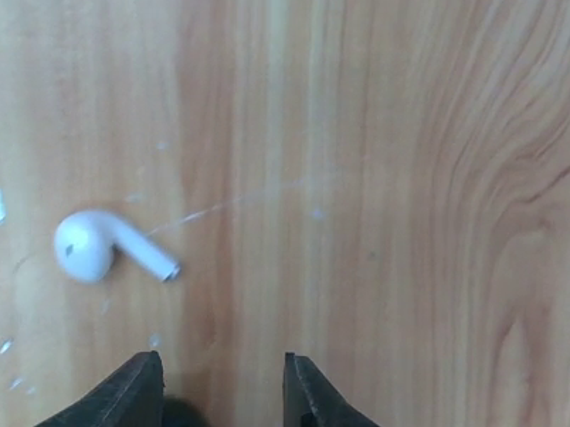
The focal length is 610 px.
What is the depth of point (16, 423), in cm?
17.2
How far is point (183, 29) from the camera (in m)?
0.149
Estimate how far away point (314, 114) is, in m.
0.157
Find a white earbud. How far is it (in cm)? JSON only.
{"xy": [94, 230], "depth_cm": 15.7}
